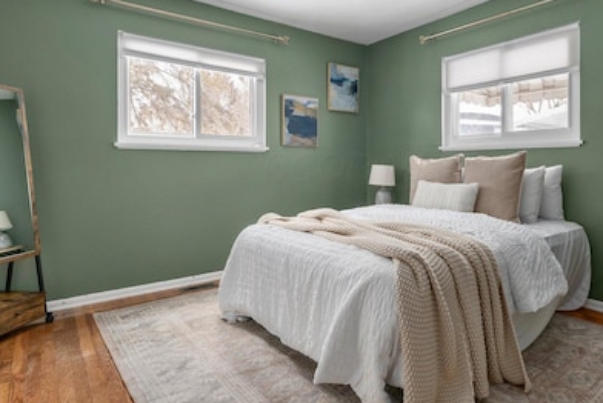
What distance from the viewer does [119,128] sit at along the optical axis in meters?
3.64

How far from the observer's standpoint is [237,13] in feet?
13.4

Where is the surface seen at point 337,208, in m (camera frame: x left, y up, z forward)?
(-0.46, -0.07, 4.92)

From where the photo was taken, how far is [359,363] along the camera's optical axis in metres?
1.93

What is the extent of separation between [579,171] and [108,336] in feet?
11.6

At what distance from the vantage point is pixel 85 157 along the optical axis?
3542mm

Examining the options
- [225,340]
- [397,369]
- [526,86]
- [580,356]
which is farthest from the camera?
[526,86]

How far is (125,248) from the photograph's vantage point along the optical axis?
12.3ft

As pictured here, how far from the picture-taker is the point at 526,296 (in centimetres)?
211

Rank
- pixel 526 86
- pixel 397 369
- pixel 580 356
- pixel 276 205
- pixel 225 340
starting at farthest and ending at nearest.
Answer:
pixel 276 205 > pixel 526 86 > pixel 225 340 > pixel 580 356 > pixel 397 369

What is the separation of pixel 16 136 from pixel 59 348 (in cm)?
147

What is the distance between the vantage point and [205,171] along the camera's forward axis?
4056 mm

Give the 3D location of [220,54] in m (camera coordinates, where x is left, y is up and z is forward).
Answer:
(0.75, 1.42, 4.04)

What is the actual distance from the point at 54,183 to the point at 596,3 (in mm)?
4321

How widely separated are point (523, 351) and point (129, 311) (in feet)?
8.99

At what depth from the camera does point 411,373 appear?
1.67 metres

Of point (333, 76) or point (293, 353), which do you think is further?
point (333, 76)

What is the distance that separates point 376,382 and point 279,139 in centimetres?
307

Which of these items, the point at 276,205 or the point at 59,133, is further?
the point at 276,205

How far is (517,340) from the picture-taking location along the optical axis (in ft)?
7.02

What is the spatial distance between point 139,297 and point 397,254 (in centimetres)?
259

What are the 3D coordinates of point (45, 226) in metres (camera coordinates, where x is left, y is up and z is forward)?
(1.87, -0.17, 3.46)

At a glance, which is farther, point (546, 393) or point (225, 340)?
point (225, 340)
